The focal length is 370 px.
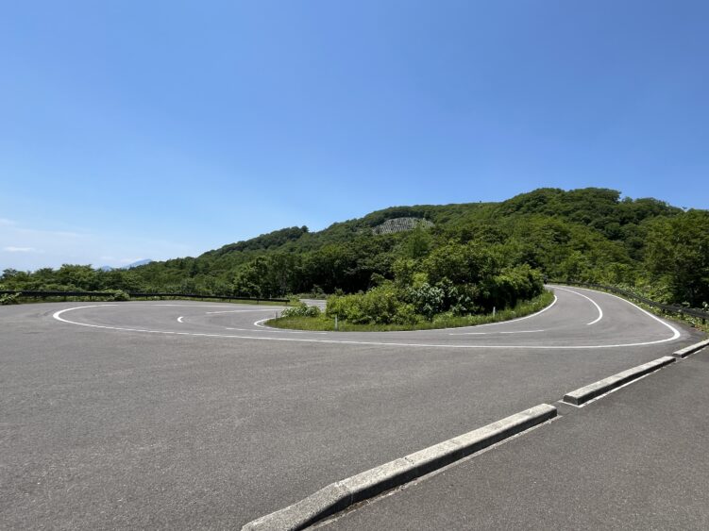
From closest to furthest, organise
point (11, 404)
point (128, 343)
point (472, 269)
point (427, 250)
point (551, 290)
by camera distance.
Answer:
point (11, 404)
point (128, 343)
point (472, 269)
point (551, 290)
point (427, 250)

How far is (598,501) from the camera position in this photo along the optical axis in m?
2.64

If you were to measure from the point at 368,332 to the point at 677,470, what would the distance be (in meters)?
12.0

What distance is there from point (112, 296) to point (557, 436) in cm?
3289

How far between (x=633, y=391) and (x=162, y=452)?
6.36 m

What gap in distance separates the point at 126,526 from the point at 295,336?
980 centimetres

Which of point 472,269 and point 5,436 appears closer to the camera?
point 5,436

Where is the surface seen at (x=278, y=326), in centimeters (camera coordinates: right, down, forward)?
(-341, 289, 1783)

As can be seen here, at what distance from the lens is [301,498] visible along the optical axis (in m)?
2.81

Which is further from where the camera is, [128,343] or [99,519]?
[128,343]

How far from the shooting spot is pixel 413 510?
2.66 metres

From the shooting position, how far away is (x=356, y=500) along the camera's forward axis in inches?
109

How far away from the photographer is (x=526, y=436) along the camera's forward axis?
12.7 feet

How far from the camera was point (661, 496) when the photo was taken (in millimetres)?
2664

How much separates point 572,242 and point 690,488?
8089cm

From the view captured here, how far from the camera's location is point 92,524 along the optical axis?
101 inches

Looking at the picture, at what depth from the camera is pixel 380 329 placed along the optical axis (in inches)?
631

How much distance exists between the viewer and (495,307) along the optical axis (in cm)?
2288

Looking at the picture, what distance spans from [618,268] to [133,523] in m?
63.2

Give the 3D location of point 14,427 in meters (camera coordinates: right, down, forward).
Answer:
(-3.49, 1.70, 4.32)

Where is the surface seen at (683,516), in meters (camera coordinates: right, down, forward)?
(2.40, 1.83, 2.43)

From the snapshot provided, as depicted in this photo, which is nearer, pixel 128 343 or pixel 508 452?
pixel 508 452

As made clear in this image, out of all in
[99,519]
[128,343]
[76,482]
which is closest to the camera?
[99,519]
